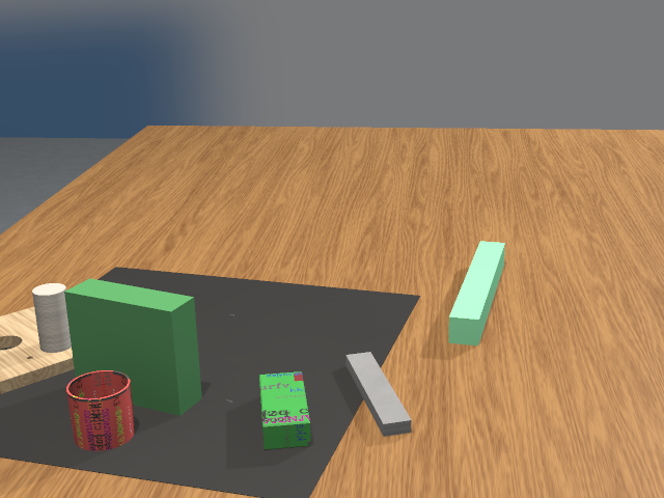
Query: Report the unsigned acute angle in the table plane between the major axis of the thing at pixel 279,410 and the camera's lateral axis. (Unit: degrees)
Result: 84 deg.
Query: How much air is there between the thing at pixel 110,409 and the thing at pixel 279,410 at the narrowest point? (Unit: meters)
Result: 0.08 metres.
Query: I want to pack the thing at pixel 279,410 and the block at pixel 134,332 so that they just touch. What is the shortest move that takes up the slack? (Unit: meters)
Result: 0.04 metres.
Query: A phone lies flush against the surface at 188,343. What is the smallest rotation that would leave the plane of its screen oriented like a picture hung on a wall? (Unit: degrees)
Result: 0 deg.
